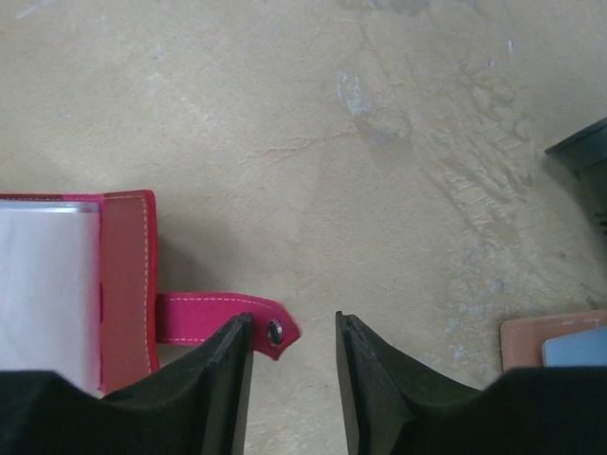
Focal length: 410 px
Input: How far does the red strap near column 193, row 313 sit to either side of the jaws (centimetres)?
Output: The left/right displacement of the red strap near column 193, row 313 relative to the tool tip is 4 cm to the left.
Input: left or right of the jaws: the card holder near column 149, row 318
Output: Relative to my fingers, the card holder near column 149, row 318 is on my left.
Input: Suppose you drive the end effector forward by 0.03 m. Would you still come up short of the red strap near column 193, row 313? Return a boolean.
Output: false
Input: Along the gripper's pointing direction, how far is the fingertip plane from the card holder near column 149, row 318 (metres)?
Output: The axial distance from the jaws to the card holder near column 149, row 318 is 0.02 m.
